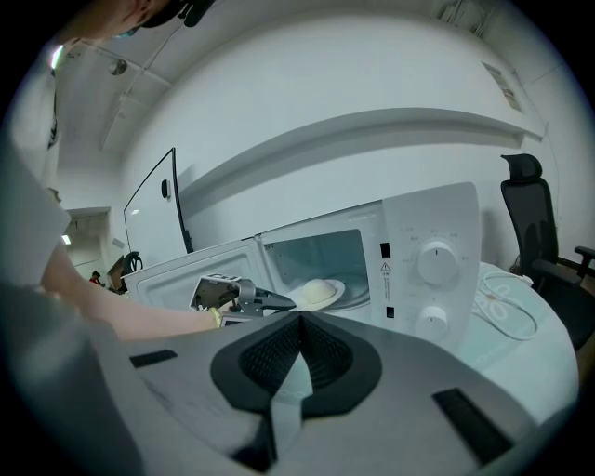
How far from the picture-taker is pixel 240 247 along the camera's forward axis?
35.7cm

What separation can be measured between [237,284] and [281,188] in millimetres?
696

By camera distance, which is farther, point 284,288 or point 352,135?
point 352,135

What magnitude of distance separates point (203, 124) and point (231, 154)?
42.7 cm

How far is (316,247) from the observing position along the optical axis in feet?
1.871

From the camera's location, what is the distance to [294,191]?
0.786 m

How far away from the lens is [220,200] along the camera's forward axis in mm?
921

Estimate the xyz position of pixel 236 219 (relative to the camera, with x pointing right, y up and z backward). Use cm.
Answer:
(-42.8, 13.0, -91.1)

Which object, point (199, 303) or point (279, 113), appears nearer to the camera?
point (199, 303)

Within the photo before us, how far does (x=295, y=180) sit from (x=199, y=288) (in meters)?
0.721

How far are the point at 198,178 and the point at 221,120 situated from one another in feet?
1.361

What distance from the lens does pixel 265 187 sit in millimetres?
823

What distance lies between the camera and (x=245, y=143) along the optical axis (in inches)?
26.04

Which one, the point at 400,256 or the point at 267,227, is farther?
the point at 267,227

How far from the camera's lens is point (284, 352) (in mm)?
79

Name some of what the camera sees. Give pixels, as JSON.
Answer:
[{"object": "white cable", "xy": [517, 337]}]

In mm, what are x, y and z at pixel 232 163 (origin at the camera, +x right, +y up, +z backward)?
(-404, 463, -751)

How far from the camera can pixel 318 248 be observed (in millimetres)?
571
